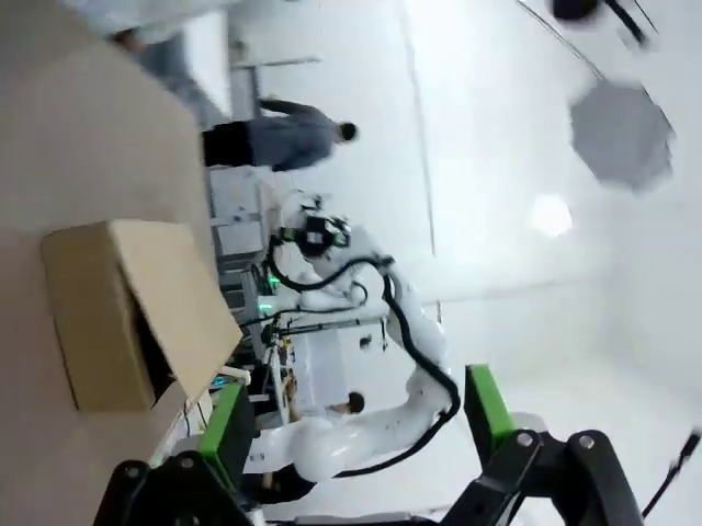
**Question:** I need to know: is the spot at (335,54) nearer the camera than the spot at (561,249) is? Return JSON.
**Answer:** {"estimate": true}

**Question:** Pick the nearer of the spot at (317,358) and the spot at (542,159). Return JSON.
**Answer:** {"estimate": "spot at (317,358)"}

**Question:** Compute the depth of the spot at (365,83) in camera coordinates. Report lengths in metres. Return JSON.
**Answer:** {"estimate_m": 3.9}

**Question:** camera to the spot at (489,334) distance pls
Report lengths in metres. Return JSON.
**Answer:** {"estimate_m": 4.8}

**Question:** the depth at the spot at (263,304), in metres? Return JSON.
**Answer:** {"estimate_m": 2.5}

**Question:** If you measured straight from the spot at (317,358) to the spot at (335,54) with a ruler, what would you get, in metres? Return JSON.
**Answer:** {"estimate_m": 3.1}

